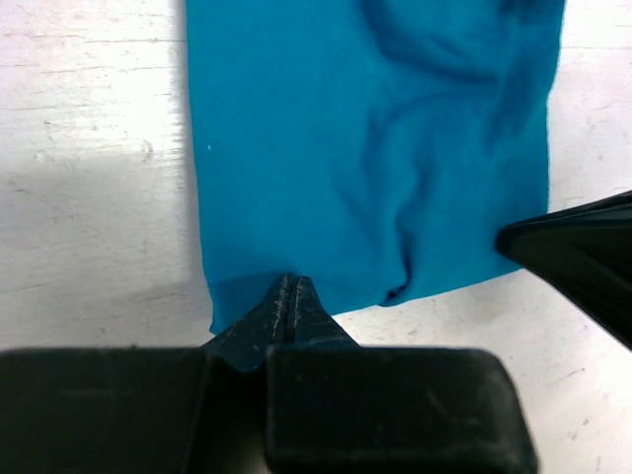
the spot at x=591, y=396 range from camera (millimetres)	304
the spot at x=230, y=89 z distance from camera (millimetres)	153
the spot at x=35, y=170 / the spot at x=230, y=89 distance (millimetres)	77
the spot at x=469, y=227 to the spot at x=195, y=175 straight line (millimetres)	140
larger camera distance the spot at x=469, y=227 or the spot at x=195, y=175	spot at x=469, y=227
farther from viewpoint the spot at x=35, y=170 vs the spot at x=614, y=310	spot at x=614, y=310
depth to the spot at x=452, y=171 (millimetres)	194
